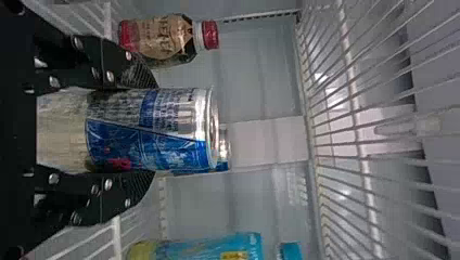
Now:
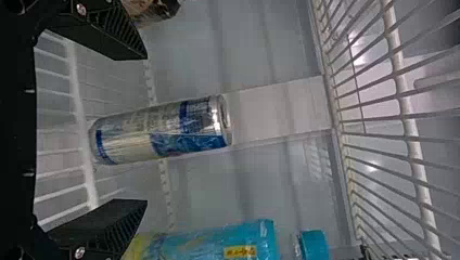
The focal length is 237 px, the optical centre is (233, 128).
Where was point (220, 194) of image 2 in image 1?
[211, 211]
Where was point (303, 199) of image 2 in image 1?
[282, 220]
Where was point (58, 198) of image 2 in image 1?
hidden
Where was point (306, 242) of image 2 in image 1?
[286, 252]
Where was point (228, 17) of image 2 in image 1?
[229, 60]
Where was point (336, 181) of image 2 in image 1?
[311, 205]
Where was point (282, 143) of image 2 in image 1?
[268, 170]
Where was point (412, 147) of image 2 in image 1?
[364, 181]
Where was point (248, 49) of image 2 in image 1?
[245, 88]
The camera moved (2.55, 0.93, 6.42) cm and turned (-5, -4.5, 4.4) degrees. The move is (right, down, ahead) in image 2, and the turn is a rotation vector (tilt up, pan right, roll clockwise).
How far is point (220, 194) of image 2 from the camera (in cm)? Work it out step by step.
Match in image 1: (211, 211)
Lens distortion: small
With the camera's turn undone = (211, 211) rotated by (5, 4.5, -4.4) degrees = (235, 189)
Parallax in x = 235 − 220 = 15 px
Pixels from centre = 235 − 233 = 2 px
Depth = (focal length × move right − pixels from centre × move ahead) ÷ parallax = (237 × 2.55 − 2 × 6.42) ÷ 15 = (604.35 − 12.84) ÷ 15 = 591.51 ÷ 15 = 39.4 cm
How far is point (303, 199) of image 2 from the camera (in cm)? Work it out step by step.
Match in image 1: (282, 220)
Lens distortion: small
With the camera's turn undone = (282, 220) rotated by (5, 4.5, -4.4) degrees = (306, 194)
Parallax in y = 194 − 199 = -5 px, too small to triangulate
Estimated depth ≈ 37.9 cm
